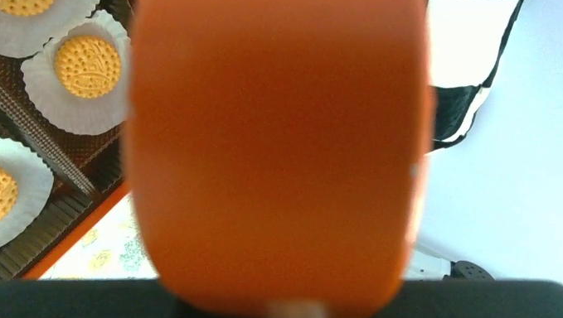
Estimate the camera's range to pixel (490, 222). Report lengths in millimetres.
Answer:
Maybe 858 millimetres.
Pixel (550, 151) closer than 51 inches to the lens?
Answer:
Yes.
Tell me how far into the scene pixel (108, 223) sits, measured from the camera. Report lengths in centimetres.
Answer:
The camera is 38.1 centimetres from pixel (108, 223).
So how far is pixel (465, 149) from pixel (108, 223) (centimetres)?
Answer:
~74.1 centimetres
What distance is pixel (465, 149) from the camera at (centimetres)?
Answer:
79.8 centimetres.
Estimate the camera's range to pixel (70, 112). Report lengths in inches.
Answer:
Its depth is about 11.4 inches.
